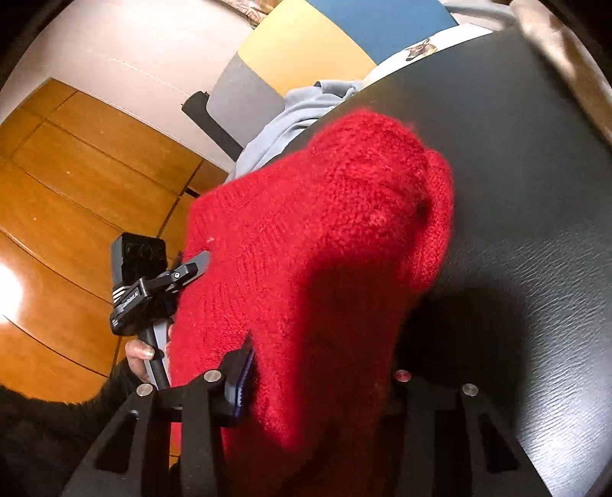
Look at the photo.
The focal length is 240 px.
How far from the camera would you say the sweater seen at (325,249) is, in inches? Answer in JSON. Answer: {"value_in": 2.8}
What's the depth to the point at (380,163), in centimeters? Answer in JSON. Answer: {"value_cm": 7.5}
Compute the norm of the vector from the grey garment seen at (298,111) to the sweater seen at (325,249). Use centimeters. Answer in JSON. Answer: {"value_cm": 78.6}
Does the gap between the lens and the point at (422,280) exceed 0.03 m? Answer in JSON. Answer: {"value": true}
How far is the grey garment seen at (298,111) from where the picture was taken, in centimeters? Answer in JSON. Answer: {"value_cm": 66.4}
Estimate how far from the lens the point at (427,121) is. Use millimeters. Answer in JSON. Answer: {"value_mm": 158}
